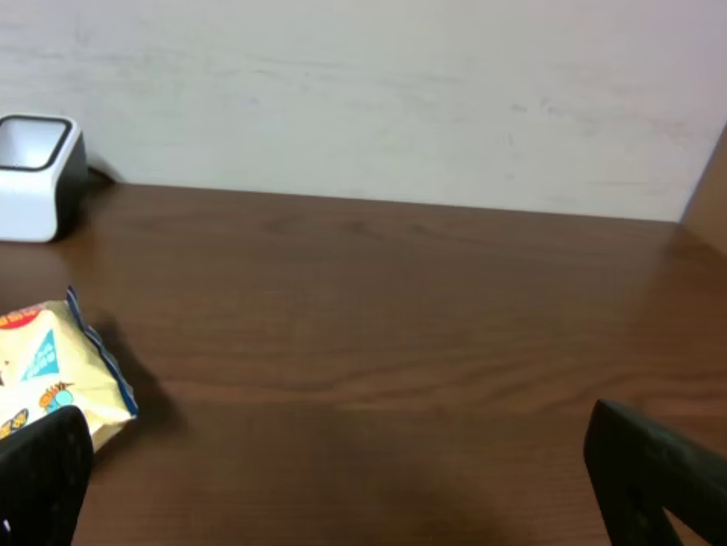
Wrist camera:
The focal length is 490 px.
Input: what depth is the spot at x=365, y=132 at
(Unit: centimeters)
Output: 59.1
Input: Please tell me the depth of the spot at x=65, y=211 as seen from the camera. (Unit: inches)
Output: 17.8
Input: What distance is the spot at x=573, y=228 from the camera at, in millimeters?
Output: 648
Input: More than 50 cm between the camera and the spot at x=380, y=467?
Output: no
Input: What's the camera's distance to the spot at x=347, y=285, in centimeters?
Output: 45.3
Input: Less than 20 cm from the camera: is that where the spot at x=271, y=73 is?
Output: no
